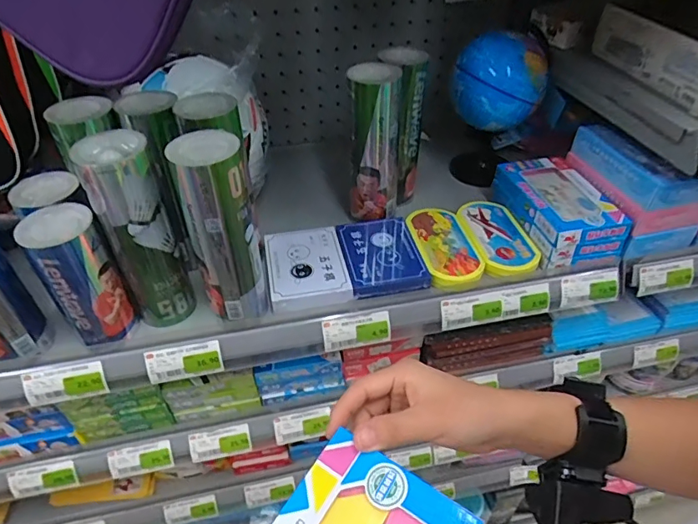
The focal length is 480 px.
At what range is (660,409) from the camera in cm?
34.2

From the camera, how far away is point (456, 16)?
2.455 ft

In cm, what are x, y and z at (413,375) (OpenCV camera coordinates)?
(4.4, 7.7, 32.5)

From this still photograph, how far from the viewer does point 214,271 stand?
488 millimetres

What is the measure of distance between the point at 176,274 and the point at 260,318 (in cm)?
10.5

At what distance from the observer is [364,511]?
278mm

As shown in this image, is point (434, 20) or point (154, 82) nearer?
point (154, 82)

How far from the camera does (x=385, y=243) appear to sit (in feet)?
2.047

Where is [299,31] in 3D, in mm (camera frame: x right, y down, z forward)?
(-74, -345, 714)

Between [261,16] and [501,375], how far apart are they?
2.097ft

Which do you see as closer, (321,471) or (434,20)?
(321,471)

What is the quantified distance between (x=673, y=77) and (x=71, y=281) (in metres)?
0.662

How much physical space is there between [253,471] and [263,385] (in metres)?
0.233

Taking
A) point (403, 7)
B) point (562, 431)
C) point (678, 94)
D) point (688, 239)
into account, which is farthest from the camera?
point (403, 7)

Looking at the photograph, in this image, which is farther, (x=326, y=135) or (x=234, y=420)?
(x=326, y=135)

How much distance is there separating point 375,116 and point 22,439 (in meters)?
0.593

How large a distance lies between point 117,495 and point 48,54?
0.666 m

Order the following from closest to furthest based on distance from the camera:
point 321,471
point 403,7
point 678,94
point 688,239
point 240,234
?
point 321,471, point 240,234, point 678,94, point 688,239, point 403,7

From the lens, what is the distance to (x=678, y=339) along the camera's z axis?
76.2 cm

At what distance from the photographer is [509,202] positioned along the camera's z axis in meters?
0.671

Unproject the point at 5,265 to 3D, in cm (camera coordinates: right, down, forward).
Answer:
(-33.4, 0.4, 46.4)

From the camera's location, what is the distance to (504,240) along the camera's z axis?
2.046 ft

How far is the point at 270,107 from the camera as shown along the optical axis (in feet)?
2.604
